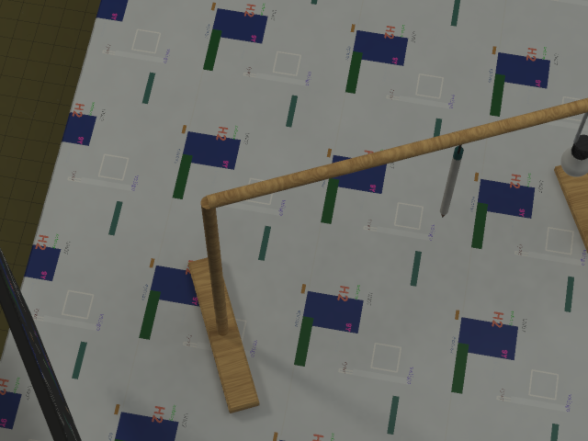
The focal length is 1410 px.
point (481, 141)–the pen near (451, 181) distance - 1 foot
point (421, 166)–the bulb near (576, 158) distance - 1 foot
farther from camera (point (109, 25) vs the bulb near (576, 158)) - point (109, 25)
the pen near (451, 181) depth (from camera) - 4 feet
